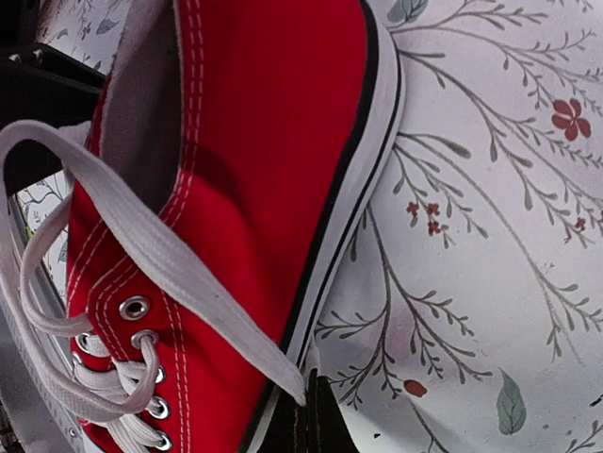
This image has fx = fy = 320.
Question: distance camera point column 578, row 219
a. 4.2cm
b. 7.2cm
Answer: b

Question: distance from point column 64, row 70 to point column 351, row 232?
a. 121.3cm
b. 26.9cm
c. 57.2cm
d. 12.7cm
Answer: d

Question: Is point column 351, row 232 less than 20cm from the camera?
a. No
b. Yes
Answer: b

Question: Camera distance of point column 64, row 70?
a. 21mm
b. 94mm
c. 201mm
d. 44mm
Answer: b

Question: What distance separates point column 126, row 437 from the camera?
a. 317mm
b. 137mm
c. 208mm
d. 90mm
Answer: d

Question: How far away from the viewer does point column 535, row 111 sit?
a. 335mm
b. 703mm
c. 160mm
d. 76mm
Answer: d

